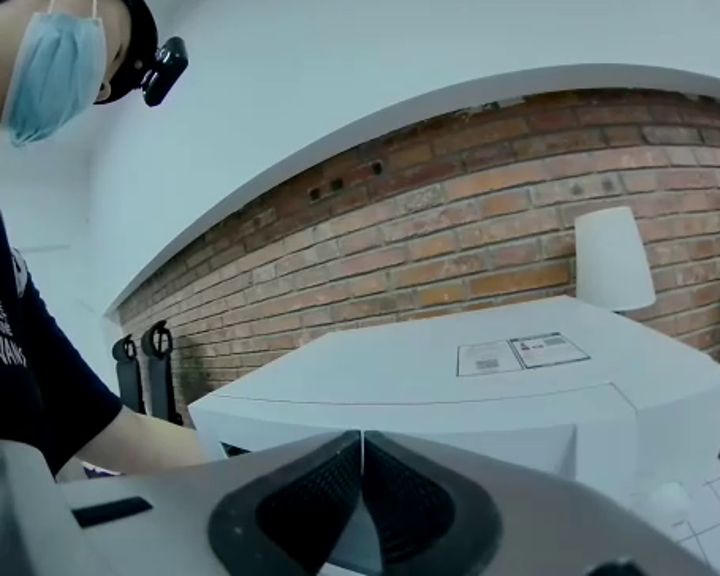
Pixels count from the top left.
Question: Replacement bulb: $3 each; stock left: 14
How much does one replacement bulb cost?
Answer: $3 each

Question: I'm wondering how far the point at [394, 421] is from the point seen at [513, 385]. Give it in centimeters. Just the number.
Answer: 7.4

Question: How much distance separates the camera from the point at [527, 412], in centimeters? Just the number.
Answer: 9.3

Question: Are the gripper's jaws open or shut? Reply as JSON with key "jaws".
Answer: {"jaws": "shut"}

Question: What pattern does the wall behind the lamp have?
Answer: It has rows of reddish-brown bricks with pale mortar lines.

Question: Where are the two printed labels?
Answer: They are on top of the large white box-shaped object.

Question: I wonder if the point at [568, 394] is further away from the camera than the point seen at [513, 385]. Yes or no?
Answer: No.

